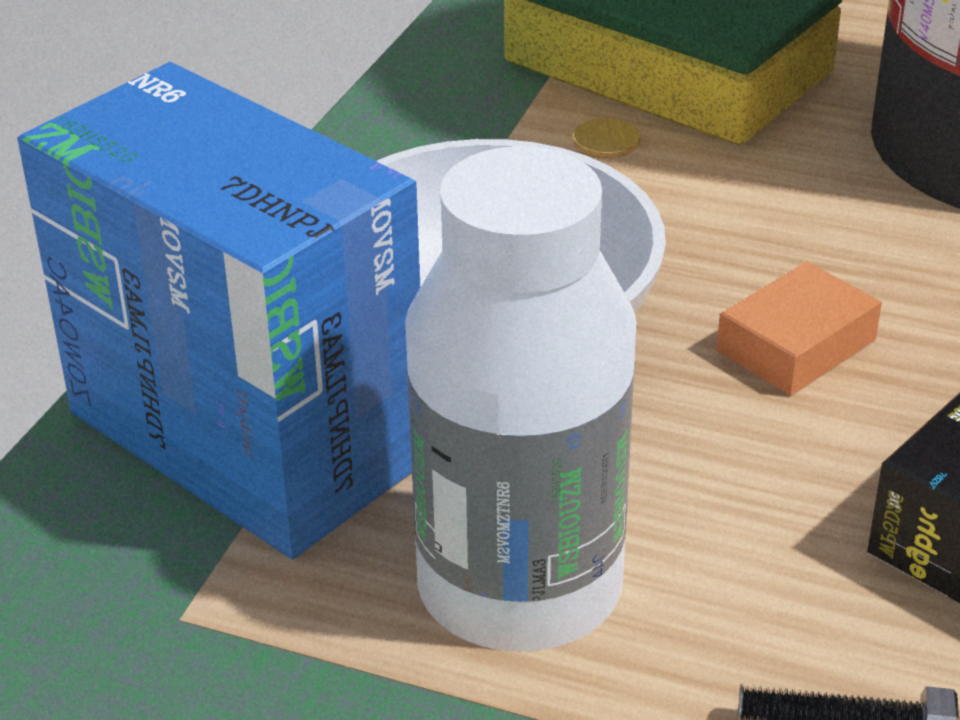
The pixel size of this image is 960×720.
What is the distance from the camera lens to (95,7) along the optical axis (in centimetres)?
255.2

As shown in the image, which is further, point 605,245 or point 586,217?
point 605,245

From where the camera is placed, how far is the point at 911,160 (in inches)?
20.44

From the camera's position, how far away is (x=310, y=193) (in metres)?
0.38

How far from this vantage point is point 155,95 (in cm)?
41.0

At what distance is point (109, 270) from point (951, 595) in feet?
0.64

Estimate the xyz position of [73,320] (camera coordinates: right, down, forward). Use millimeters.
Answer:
(-94, -9, 422)

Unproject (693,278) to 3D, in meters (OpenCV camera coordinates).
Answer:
(0.057, -0.022, 0.489)

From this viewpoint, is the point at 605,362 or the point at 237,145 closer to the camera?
the point at 605,362

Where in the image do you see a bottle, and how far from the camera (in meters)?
(520, 405), 0.343 meters

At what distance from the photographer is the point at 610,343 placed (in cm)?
34.7

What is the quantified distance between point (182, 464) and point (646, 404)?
11.3 cm

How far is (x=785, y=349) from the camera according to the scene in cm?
44.4

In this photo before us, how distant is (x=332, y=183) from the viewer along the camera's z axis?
1.250ft

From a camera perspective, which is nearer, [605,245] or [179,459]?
[179,459]

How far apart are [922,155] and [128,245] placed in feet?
0.78

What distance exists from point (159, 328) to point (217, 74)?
6.745 ft

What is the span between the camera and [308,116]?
2.31 meters

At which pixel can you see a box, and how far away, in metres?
(230, 298), 0.370 metres
